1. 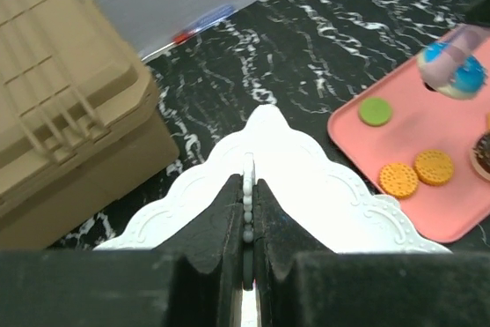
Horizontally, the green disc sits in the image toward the right.
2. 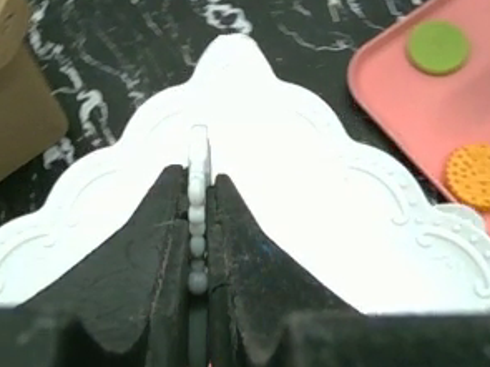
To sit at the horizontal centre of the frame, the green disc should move left.
